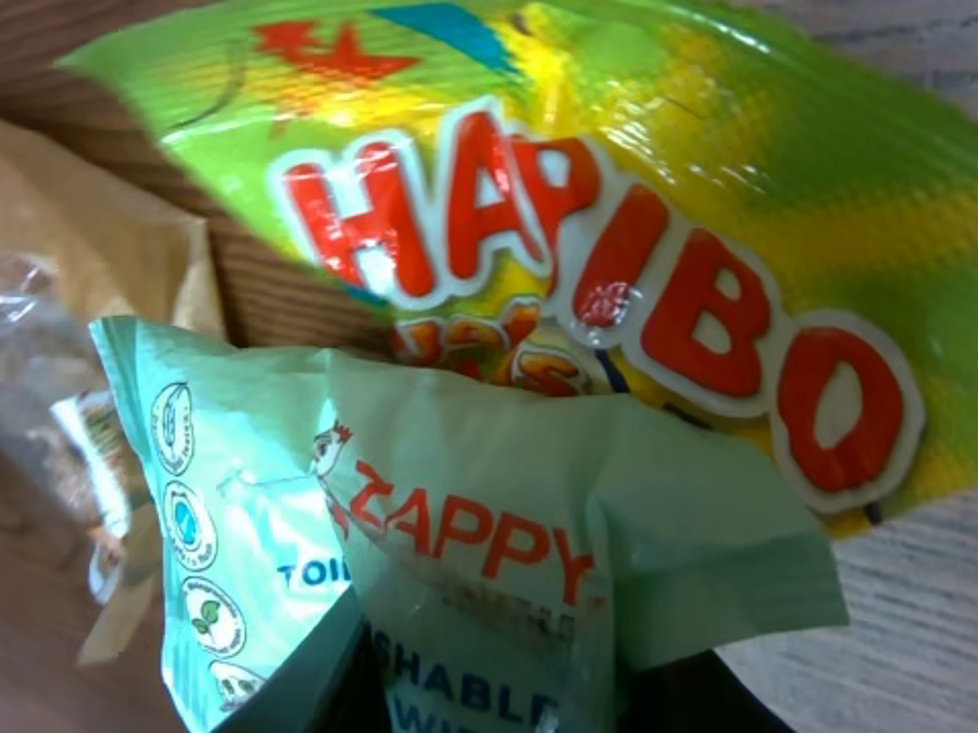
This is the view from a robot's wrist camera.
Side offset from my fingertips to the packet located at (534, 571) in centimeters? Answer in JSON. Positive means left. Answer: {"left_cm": -0.4}
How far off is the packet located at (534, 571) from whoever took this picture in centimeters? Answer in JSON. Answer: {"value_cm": 7.1}
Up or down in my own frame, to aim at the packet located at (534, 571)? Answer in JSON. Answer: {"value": "up"}
